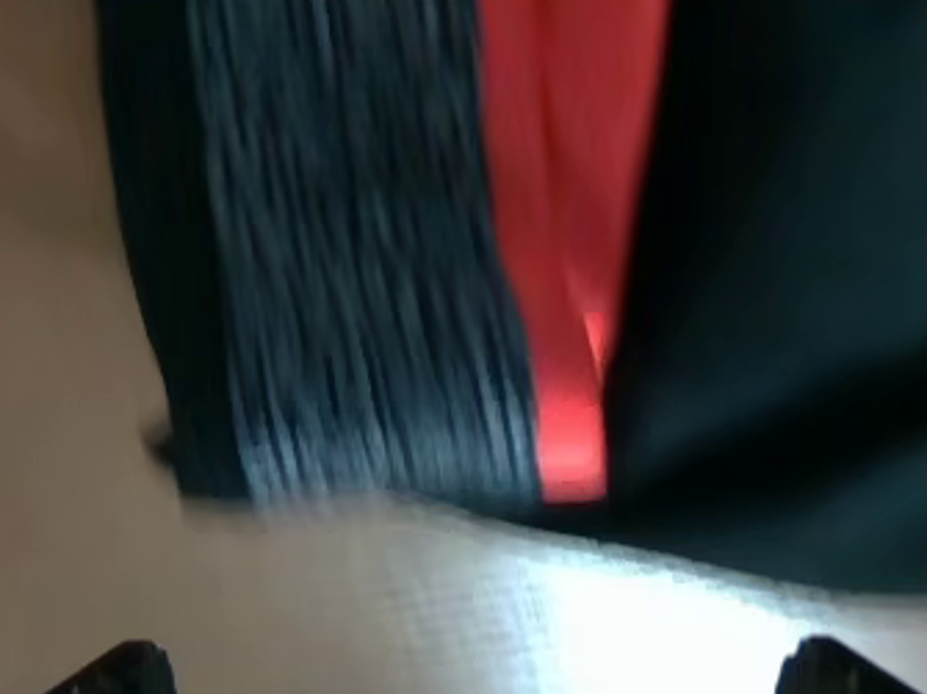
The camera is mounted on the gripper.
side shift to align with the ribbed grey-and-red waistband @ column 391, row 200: left: 1.1 centimetres
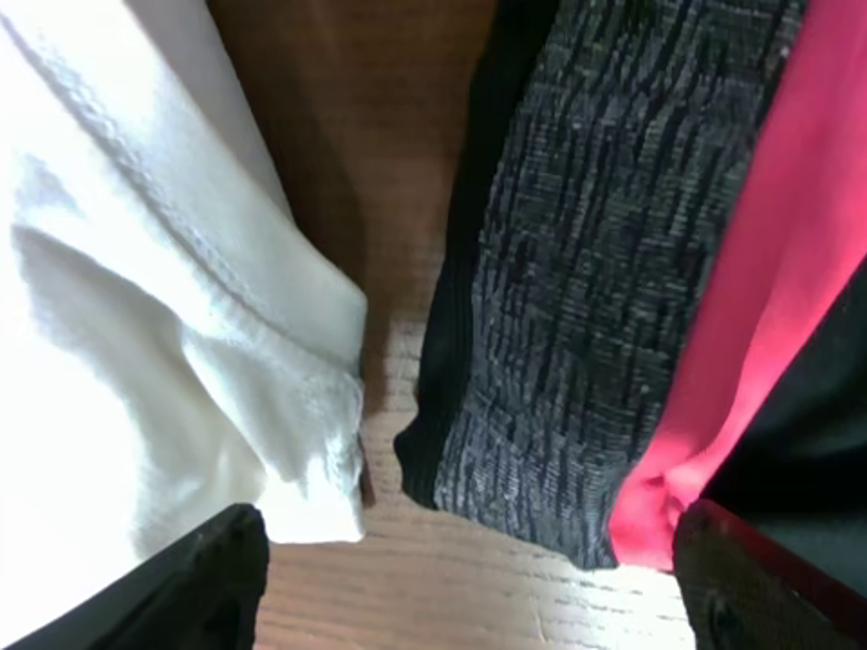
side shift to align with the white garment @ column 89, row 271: left: 5.2 centimetres
